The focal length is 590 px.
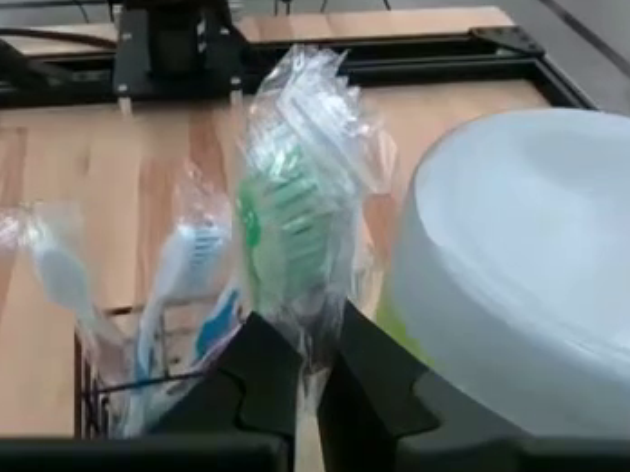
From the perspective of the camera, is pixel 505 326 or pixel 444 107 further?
pixel 444 107

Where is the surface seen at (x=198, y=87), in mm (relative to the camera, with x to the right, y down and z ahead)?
(-112, -143, 550)

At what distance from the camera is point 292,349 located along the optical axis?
0.268 ft

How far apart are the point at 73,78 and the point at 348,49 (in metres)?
0.286

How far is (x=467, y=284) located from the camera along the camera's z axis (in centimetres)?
14.0

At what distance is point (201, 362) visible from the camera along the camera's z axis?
0.243 metres

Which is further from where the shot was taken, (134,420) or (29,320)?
(29,320)

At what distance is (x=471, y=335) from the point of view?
0.141m

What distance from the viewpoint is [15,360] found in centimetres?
34.3

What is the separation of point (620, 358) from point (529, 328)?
17 millimetres

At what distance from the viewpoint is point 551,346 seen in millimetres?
129

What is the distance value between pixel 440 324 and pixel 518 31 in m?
0.612

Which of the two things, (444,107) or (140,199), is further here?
(444,107)

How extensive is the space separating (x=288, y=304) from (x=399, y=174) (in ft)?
1.409

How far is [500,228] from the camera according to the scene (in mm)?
149

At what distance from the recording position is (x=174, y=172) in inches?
19.11

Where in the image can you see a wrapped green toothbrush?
(290, 225)

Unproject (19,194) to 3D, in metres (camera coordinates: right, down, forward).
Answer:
(-0.239, -0.033, 0.448)
